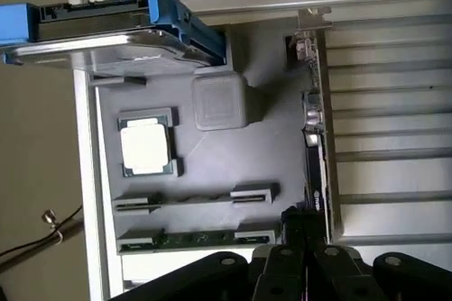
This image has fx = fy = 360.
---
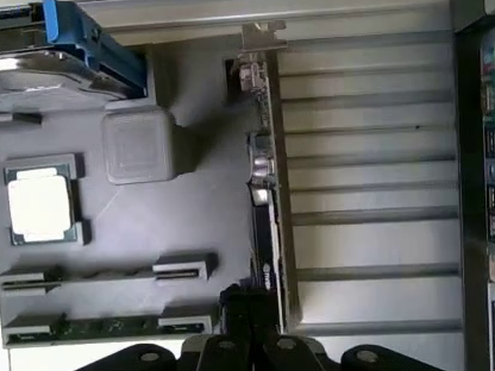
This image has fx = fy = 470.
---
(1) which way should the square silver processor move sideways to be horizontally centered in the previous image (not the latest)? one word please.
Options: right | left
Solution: right
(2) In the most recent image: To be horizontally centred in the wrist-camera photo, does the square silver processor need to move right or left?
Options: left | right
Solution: right
